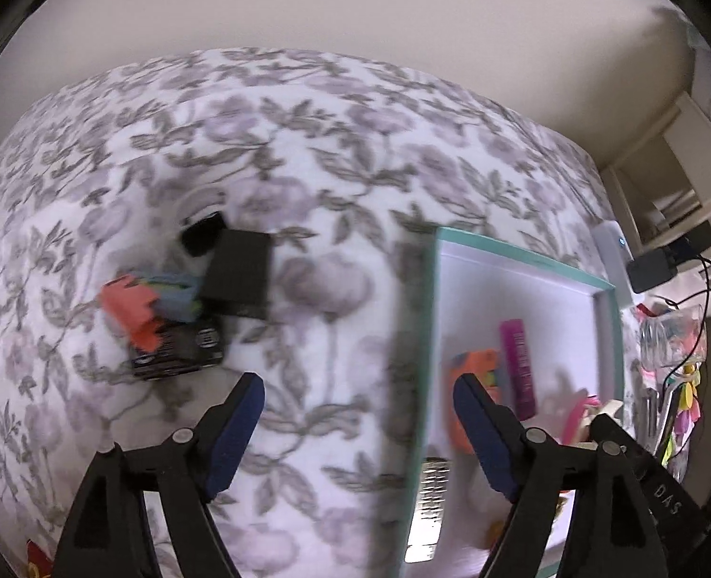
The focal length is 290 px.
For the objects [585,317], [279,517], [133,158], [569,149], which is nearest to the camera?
[279,517]

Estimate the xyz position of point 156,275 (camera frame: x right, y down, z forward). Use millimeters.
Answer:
(-140, -11, 170)

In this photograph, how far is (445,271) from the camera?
21.6 centimetres

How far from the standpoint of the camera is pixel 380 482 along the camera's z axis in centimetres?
16.0

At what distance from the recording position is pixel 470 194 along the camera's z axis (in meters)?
0.252

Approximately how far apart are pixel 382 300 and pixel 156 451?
0.166 m

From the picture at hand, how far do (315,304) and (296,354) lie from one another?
0.035 meters

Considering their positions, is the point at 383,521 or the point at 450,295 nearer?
the point at 383,521

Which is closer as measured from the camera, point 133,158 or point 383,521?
point 383,521

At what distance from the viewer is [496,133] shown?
303 millimetres

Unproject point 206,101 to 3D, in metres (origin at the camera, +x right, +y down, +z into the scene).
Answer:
(-0.164, -0.209, 0.241)

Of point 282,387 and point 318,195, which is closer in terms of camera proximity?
point 282,387

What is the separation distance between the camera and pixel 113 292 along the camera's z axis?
136 mm

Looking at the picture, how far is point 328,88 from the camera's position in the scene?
0.897 ft

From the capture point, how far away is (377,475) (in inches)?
6.34

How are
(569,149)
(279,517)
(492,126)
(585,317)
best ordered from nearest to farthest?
(279,517)
(585,317)
(492,126)
(569,149)

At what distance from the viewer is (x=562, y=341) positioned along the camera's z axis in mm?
216

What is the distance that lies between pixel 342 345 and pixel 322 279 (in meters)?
0.047

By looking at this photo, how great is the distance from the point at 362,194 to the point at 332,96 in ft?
0.470

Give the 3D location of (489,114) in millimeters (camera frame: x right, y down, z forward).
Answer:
(184, -243, 318)

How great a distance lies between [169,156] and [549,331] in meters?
0.384

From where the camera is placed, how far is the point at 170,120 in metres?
0.227

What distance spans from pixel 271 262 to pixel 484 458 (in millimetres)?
174
